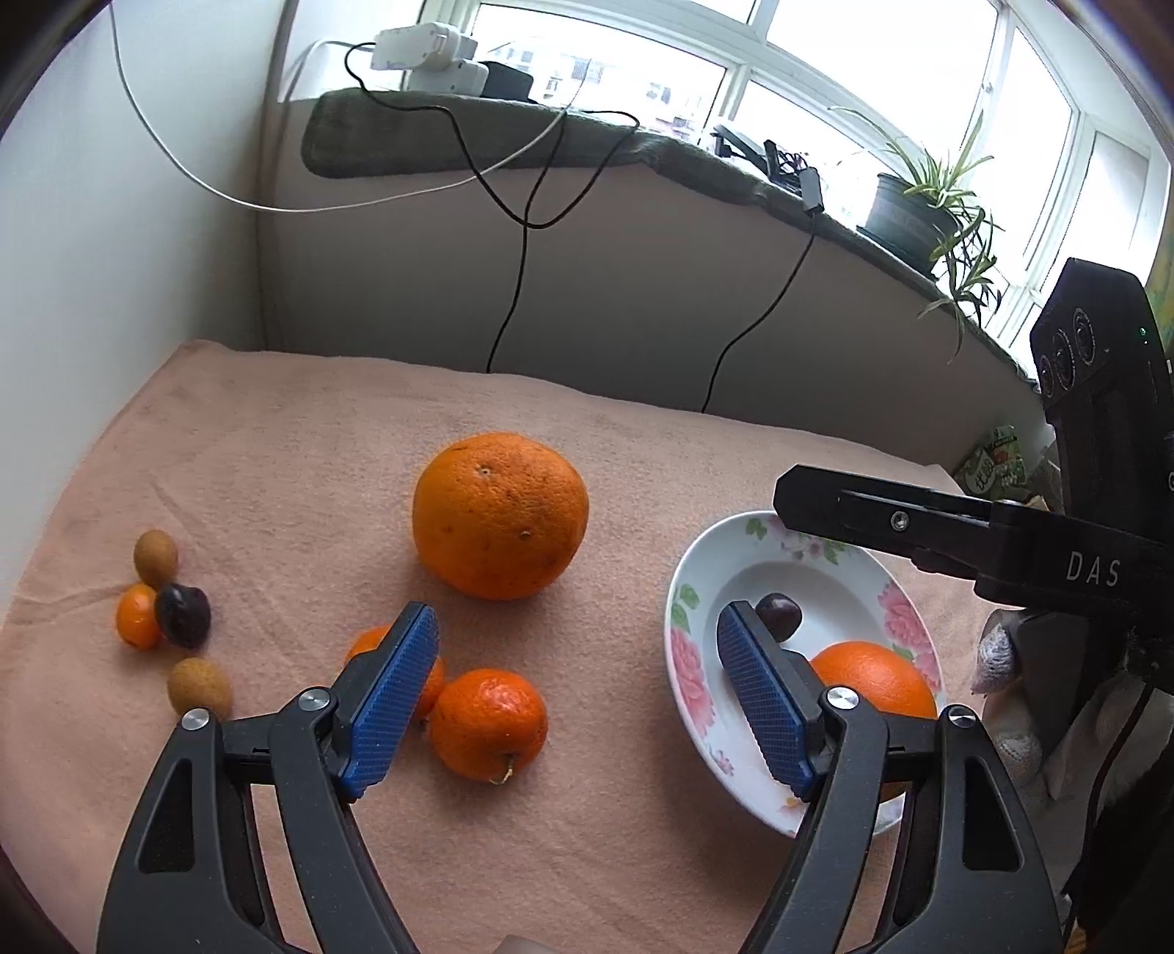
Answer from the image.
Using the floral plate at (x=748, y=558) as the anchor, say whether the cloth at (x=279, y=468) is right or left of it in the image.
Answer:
Left.
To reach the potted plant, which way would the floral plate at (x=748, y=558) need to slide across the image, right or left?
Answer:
Right.
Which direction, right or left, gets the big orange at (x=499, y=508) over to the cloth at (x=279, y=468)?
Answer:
Left.
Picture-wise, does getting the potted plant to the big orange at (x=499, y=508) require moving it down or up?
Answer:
Down.
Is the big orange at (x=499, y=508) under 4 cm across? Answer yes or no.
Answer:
No.
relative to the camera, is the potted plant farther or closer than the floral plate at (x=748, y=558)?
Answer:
Farther.
